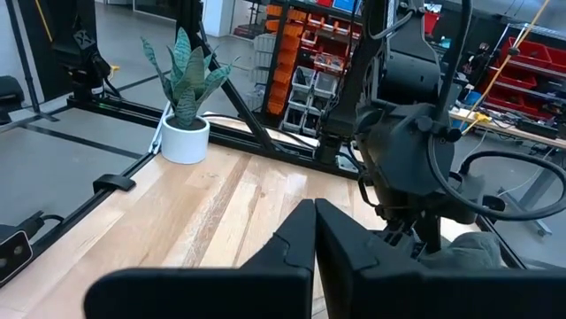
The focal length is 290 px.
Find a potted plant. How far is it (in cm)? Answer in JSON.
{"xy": [189, 87], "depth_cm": 52.9}
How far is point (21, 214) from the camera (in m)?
1.397
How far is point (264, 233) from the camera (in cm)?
47.4
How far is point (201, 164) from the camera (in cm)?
61.0
